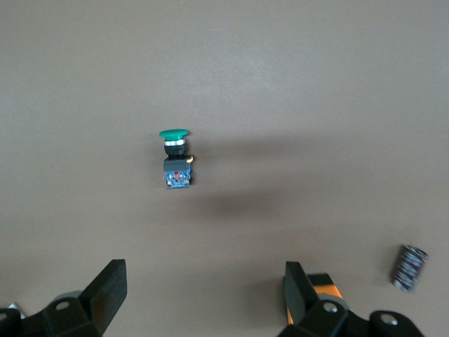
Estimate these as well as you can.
How long is the black cylinder in inches?
Roughly 2.6 inches.
